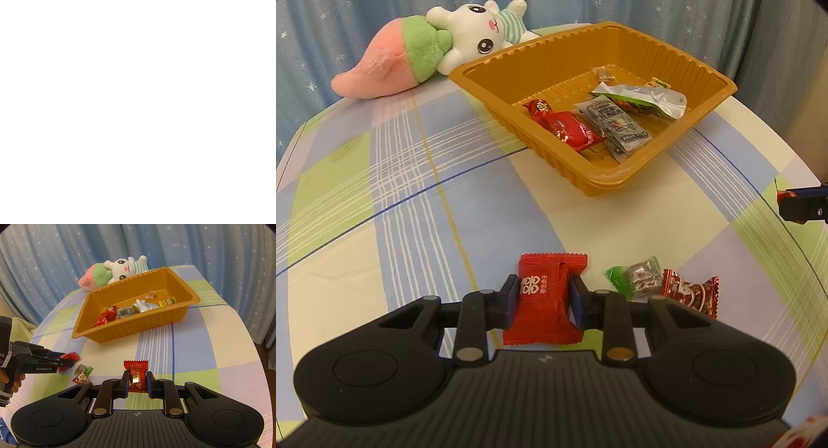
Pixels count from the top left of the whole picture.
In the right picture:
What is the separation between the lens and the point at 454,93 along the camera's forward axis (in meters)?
0.326

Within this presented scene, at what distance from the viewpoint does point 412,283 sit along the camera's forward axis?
0.178 metres

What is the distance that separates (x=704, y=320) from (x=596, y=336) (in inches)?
3.57

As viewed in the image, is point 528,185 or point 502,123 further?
point 502,123

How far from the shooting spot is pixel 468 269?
0.184m

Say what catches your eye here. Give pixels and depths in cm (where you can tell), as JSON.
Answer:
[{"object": "grey sachet", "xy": [614, 126], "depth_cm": 22.9}, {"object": "silver-and-green pouch", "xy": [645, 99], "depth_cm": 24.6}, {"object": "small clear-wrapped sweet", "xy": [604, 73]}, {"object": "plush toy", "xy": [421, 55], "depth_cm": 29.5}, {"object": "red pillow-pack snack", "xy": [544, 300], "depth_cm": 13.7}, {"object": "green-ended candy", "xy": [639, 281], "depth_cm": 15.8}]

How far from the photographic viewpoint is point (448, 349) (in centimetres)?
14.9

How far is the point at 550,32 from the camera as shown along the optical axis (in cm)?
47.7

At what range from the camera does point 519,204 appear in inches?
8.44

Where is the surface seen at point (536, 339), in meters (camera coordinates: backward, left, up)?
(-0.131, 0.005, -0.066)

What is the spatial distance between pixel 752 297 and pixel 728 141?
0.663ft

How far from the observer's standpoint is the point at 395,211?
216 millimetres

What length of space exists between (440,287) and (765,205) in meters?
0.322

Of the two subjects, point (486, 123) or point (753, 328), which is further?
point (486, 123)

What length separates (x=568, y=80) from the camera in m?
0.312

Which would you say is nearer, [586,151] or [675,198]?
[675,198]

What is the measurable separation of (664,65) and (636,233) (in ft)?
0.841

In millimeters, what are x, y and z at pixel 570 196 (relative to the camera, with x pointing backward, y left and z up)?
(-216, -20, 18)
